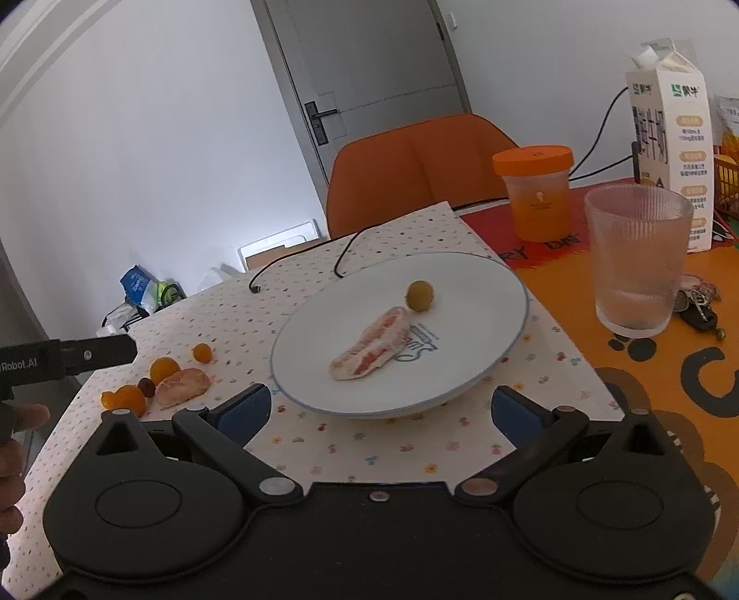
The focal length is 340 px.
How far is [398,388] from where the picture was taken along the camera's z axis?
0.805ft

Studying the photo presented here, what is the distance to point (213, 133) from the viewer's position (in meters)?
1.485

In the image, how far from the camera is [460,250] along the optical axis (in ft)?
1.379

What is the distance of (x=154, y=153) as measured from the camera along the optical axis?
1.476 meters

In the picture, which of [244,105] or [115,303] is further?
[115,303]

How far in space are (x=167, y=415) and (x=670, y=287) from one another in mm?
463

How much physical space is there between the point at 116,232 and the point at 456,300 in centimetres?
220.1

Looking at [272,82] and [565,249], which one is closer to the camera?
[565,249]

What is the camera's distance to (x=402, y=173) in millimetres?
749

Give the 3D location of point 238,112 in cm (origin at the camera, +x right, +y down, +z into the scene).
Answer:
(-71.9, -98.2, 145.4)

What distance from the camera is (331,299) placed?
340 millimetres

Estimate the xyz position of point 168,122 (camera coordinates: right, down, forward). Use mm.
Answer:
(-1139, -987, 1408)

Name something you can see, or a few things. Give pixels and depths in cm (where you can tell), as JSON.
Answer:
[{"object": "small green-yellow fruit", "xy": [420, 296], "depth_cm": 31.4}, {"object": "ribbed glass", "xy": [638, 259]}, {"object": "milk carton", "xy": [670, 153]}, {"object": "orange-lidded jar", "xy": [536, 194], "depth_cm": 35.4}, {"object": "white plate", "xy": [485, 296], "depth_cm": 28.3}, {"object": "pomelo segment", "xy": [374, 346], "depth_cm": 26.6}]

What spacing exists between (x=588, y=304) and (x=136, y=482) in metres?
0.318

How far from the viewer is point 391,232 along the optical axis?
1.771 feet

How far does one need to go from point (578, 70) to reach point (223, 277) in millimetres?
1777

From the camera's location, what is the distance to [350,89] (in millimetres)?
1450
